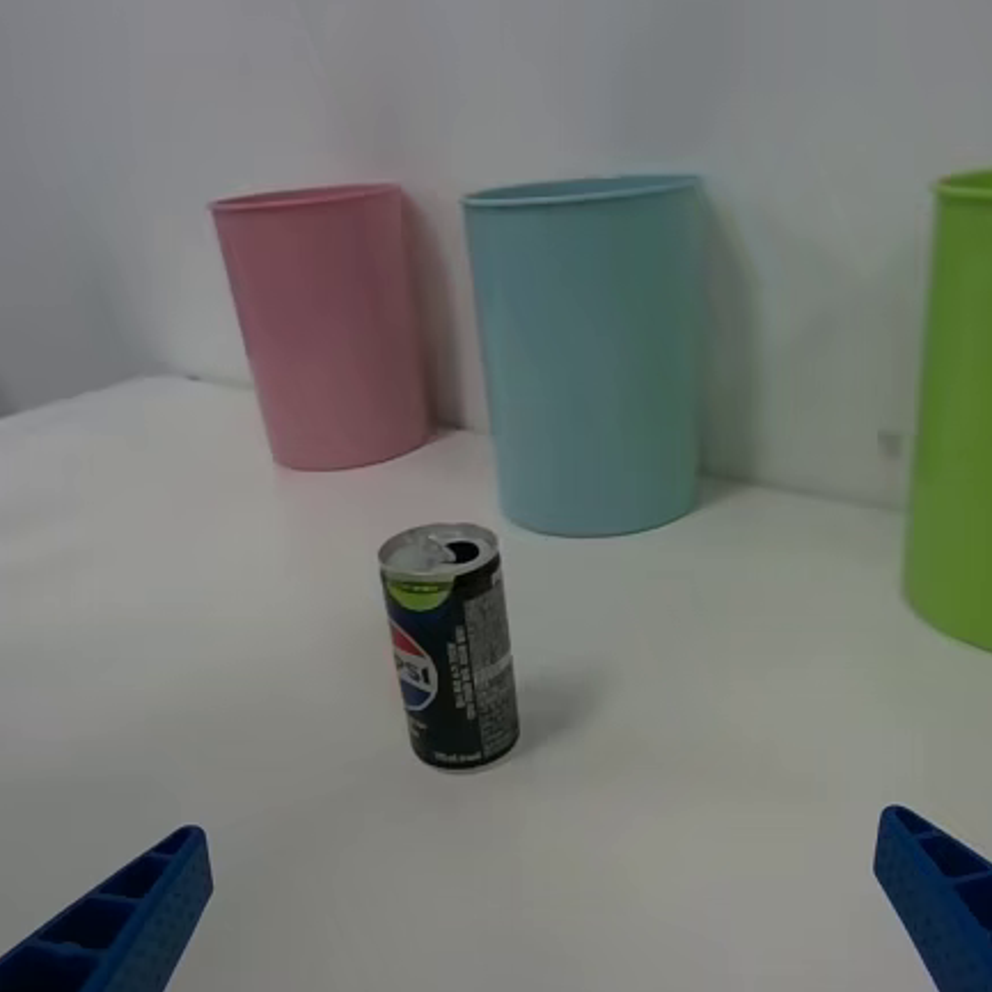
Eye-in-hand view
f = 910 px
- Does the pink bin @ column 328, row 319 come after or before the image centre in a left-to-right scan?
A: after B: before
- B
- Would the pink bin @ column 328, row 319 be in the half of this photo touching the neighbouring image if the neighbour went on the right?
A: yes B: no
- B
